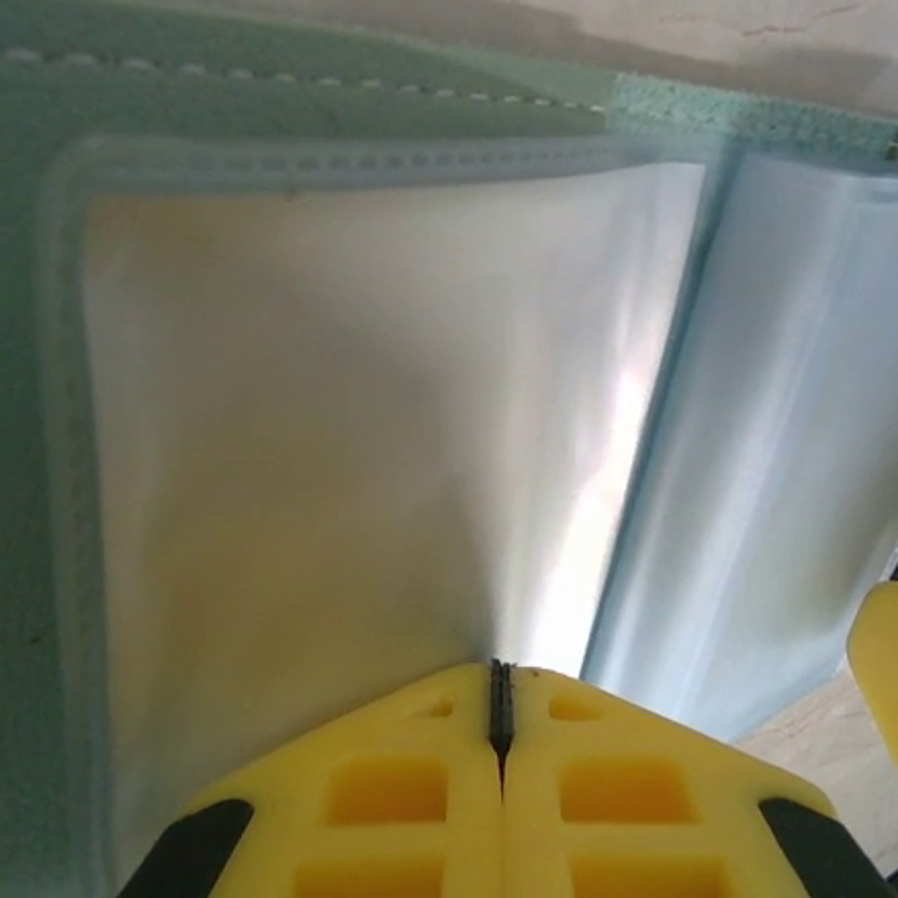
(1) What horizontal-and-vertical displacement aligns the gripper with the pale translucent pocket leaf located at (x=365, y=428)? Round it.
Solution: I'd say 0.01 metres to the left and 0.04 metres up.
